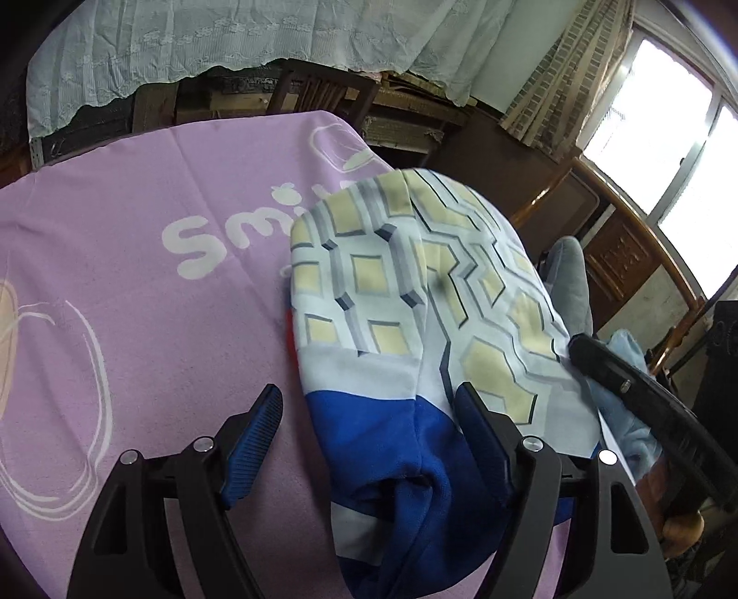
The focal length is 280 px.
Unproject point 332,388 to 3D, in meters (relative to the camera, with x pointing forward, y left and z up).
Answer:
(0.084, 0.012, -0.023)

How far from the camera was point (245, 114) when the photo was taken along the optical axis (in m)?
0.73

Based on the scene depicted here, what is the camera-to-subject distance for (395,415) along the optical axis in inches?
3.15

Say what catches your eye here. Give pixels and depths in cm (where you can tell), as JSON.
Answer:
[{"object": "patterned garment", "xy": [392, 300], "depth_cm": 11.5}, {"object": "pink sheet", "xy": [115, 276]}]

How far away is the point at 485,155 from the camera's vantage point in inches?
45.15

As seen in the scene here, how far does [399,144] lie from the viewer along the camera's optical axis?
1.14 meters

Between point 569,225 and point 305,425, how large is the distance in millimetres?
1304

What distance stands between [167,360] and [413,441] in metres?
0.12

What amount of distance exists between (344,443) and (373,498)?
17mm

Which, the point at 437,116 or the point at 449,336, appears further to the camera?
the point at 437,116

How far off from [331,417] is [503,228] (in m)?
0.15

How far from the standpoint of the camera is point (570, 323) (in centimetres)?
34.3

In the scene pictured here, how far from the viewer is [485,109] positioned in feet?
3.47

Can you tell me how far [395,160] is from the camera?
1.39 m

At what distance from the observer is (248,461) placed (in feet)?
0.24

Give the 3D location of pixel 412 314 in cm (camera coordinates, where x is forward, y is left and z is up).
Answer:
(11.3, -1.6, 0.0)

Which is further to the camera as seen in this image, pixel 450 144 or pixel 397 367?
pixel 450 144

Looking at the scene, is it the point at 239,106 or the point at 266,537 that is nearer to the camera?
the point at 266,537
